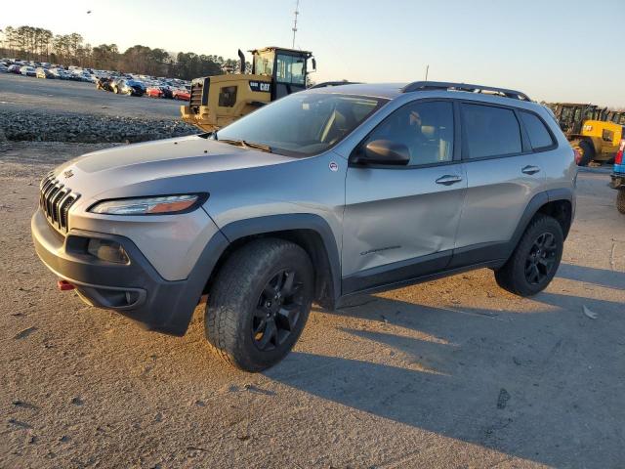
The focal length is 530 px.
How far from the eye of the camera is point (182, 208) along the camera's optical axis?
283 cm

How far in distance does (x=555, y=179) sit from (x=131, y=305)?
407cm

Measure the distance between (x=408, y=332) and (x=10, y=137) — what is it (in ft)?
44.1

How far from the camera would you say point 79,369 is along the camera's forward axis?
3195mm

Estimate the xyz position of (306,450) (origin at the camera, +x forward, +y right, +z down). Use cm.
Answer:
(269, -3, 109)

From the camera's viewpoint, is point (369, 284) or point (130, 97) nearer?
point (369, 284)

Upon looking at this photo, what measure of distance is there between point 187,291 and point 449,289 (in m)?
3.12

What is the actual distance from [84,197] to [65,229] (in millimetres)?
238

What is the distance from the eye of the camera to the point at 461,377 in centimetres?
356

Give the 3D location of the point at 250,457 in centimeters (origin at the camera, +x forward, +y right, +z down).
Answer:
(259, -30, 108)

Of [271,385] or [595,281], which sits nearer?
[271,385]

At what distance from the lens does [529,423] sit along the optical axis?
3098 mm

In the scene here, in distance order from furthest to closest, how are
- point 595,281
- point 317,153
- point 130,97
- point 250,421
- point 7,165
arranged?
point 130,97 > point 7,165 > point 595,281 > point 317,153 > point 250,421

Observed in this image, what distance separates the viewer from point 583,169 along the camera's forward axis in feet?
62.1

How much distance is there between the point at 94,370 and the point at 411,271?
2273mm

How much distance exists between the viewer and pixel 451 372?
362cm

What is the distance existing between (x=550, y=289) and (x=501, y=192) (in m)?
1.60

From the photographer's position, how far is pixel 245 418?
9.50 ft

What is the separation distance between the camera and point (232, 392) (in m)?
3.13

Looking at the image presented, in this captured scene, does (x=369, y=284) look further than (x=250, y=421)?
Yes

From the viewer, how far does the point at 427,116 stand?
4117mm

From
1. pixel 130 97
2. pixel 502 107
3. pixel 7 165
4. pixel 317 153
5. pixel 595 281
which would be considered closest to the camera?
pixel 317 153

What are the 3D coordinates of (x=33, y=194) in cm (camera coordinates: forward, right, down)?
(756, -394, -56)
